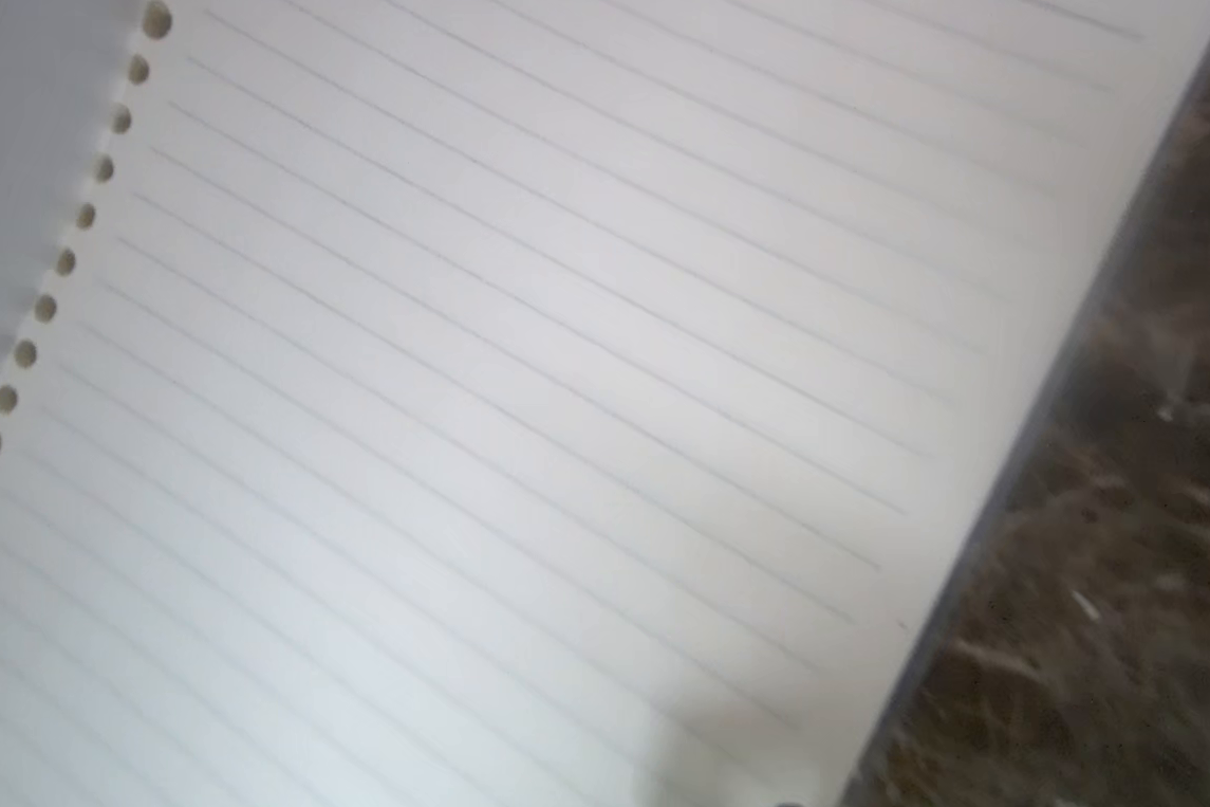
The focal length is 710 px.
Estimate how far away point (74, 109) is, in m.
0.147
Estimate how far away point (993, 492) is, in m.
0.113
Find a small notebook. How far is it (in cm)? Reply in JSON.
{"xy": [616, 176], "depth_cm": 12.3}
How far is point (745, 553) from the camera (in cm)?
11.6
